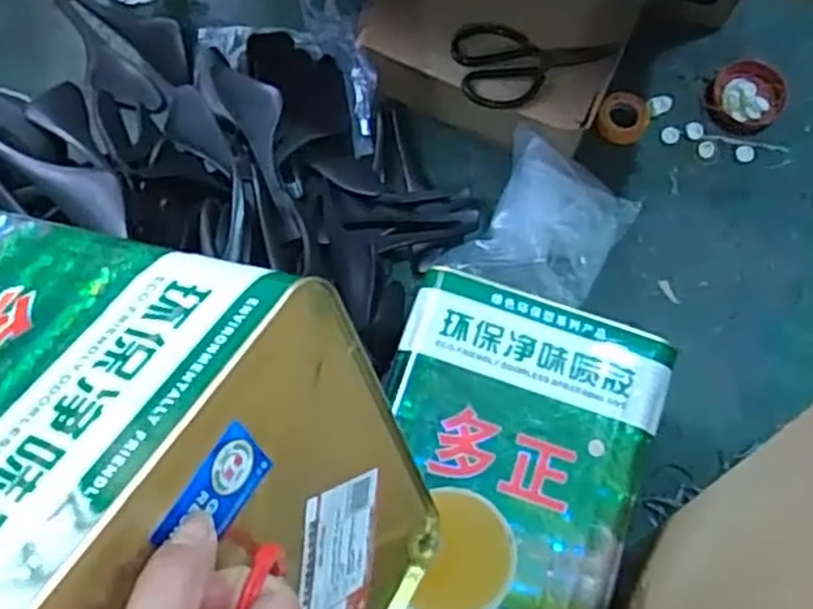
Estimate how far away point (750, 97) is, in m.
0.981
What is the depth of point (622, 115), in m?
0.974
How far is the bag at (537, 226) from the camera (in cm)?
91.3
